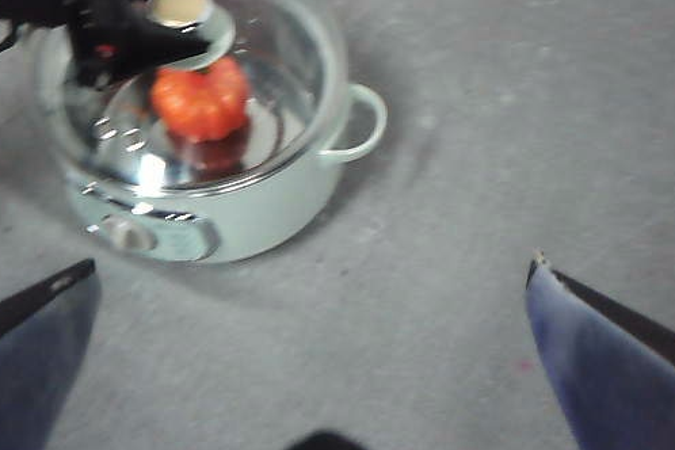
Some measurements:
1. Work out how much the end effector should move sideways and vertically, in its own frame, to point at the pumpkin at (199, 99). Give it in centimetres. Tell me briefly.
Shift 9.3 centimetres to the left and 6.2 centimetres down.
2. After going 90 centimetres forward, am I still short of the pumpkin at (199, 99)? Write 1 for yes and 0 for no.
0
